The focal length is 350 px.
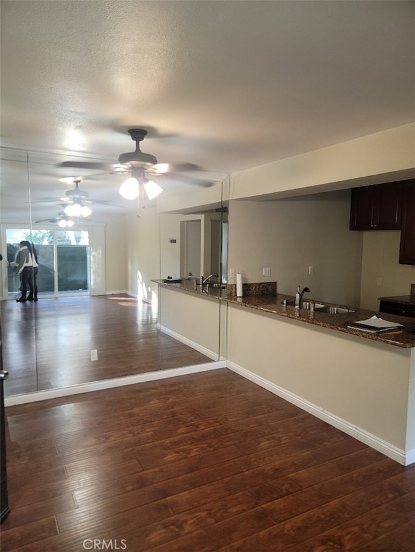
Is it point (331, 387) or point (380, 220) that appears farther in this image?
point (380, 220)

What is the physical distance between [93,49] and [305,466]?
2731 millimetres

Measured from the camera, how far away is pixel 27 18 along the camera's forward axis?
1.35m

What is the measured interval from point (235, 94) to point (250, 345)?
274 centimetres

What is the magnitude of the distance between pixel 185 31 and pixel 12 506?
2.60 metres

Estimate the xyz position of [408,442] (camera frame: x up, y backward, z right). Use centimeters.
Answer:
(-117, -247, 140)

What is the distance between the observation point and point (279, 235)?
4.44 metres

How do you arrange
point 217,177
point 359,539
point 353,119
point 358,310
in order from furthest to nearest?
point 217,177
point 358,310
point 353,119
point 359,539

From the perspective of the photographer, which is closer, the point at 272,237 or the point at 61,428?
the point at 61,428

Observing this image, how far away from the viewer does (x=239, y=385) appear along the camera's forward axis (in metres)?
3.85

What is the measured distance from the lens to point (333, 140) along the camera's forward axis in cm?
279

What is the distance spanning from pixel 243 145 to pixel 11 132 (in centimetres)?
185

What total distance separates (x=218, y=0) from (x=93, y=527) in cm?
247

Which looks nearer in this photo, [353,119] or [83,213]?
[353,119]

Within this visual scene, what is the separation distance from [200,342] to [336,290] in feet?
6.73

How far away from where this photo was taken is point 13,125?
2574mm

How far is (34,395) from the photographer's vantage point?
3.42 m

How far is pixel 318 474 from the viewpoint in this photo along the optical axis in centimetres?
235

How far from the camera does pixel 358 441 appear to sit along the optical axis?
2.76m

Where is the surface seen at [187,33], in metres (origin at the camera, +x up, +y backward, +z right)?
(0.97, -1.42, -0.08)

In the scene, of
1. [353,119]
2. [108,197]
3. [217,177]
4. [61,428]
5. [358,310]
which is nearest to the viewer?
[353,119]

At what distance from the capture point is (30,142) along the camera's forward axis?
303cm

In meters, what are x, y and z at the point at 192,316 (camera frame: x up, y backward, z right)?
(-0.54, -4.73, -0.20)
